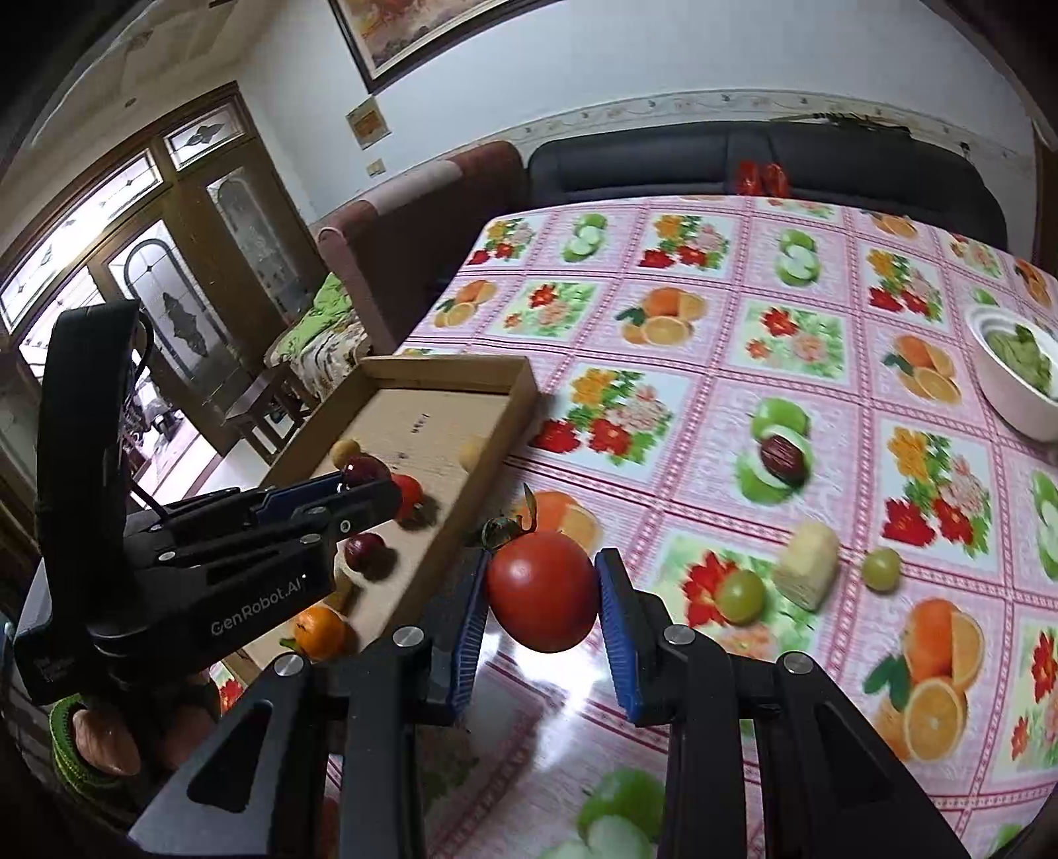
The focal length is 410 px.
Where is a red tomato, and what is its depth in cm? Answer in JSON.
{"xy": [544, 590], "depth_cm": 10.3}
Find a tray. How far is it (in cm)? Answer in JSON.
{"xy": [457, 367], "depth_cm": 34.0}
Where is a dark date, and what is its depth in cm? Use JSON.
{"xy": [784, 454], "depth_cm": 20.4}
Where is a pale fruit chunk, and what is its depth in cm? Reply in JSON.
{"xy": [807, 562], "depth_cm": 15.1}
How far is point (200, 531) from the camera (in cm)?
13.1
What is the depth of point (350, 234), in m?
1.047
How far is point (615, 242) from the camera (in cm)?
41.6
